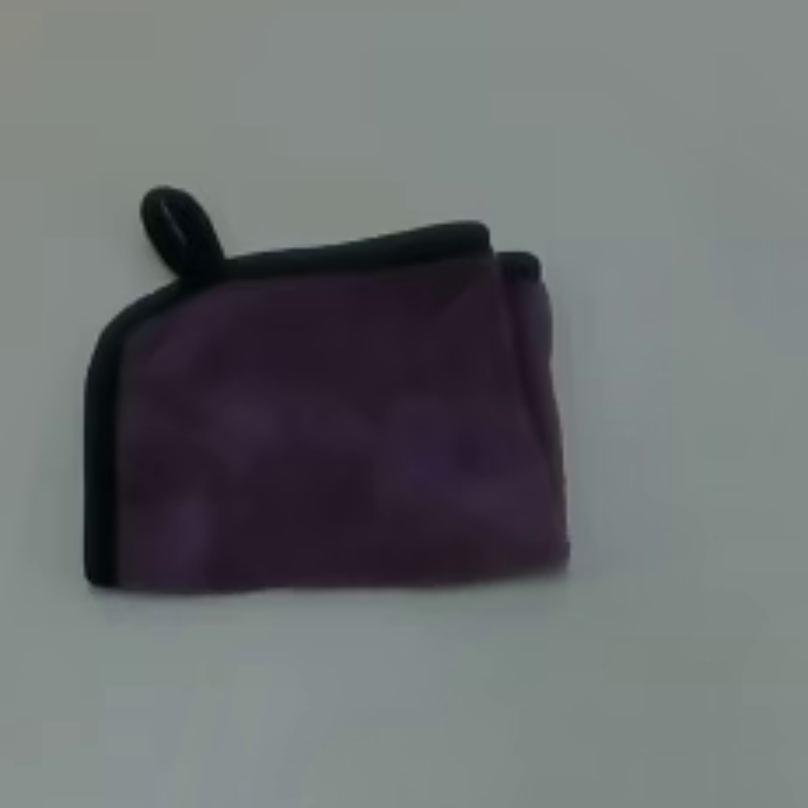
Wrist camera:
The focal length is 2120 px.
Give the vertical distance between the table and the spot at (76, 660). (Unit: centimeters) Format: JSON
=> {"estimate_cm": 0.0}
